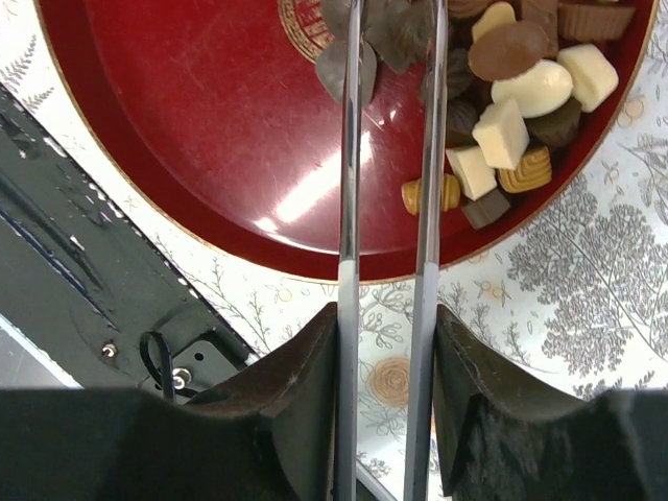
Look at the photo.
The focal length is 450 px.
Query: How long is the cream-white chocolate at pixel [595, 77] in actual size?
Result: Somewhere around 3.0 centimetres.
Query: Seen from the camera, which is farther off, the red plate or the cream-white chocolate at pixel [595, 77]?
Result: Probably the red plate.
